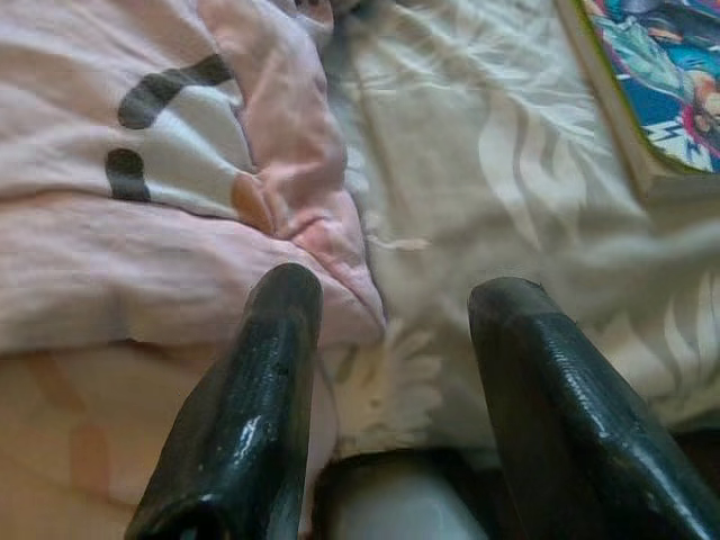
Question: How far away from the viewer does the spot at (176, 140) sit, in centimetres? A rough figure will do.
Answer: Its depth is about 16 cm.

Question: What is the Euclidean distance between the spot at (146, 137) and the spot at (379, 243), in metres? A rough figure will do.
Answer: The distance is about 0.11 m.

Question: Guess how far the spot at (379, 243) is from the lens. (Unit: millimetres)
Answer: It's about 216 mm away.

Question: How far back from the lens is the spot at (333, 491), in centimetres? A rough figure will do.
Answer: Approximately 23 cm.

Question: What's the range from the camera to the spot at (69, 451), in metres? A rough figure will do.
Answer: 0.14 m from the camera.

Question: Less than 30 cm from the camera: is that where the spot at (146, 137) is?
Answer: Yes.

